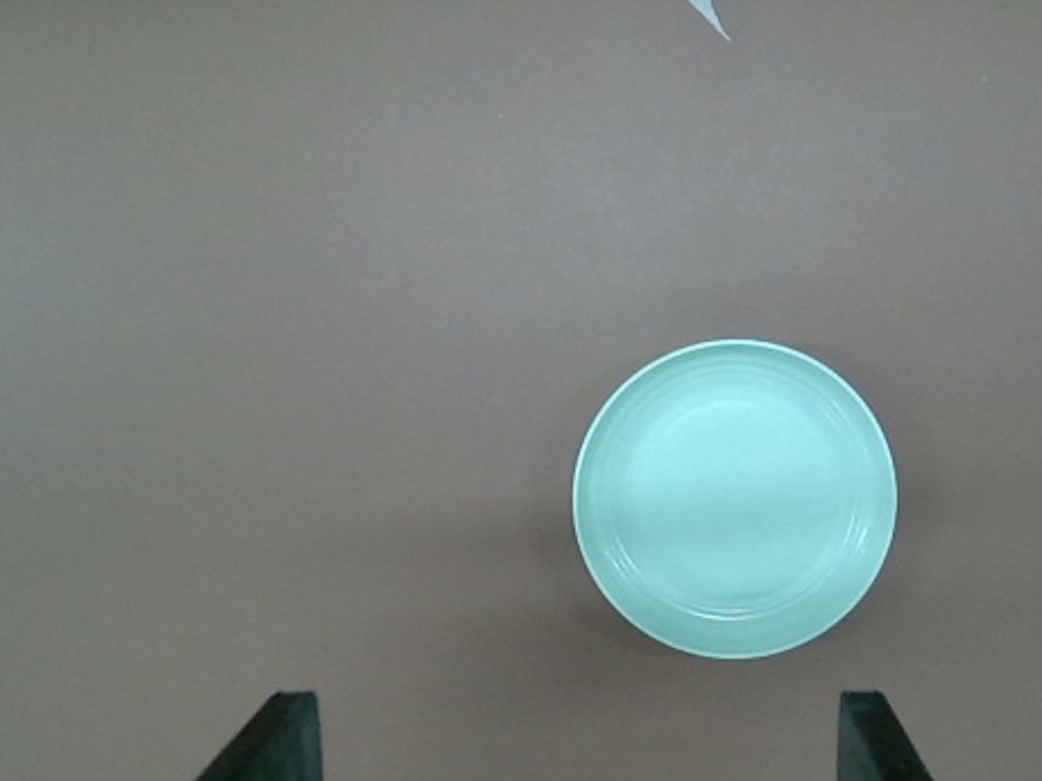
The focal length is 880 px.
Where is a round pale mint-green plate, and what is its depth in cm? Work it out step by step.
Location: (732, 476)
Edge pixels: (574, 499), (895, 499)
Size in pixels = 895 - 574 = 321 px
Physical size ≈ 19.6 cm
Depth = focal length * physical size / size in pixels = 880 * 19.6 / 321 = 53.7 cm
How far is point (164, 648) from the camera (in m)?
0.574
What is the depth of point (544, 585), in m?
0.567
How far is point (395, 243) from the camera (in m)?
0.555
